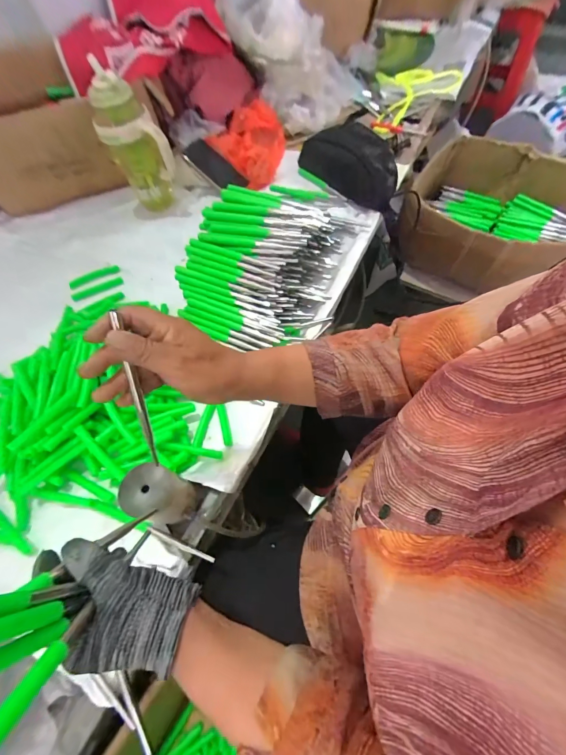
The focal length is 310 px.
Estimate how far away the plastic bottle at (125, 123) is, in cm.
65.0
